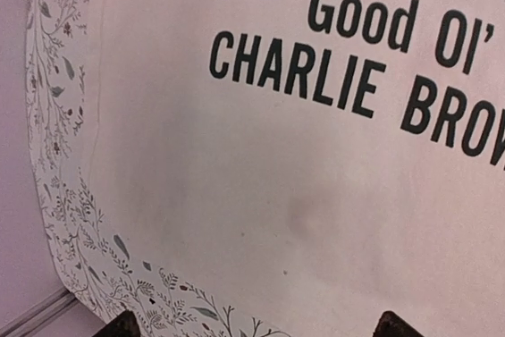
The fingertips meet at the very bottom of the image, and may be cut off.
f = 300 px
Does the end effector have to travel left to line up with the white T-shirt at column 286, row 189? True or false?
False
After a 2 inches push forward along its pointing axis, is the end effector still shy of the white T-shirt at column 286, row 189? True or false?
True
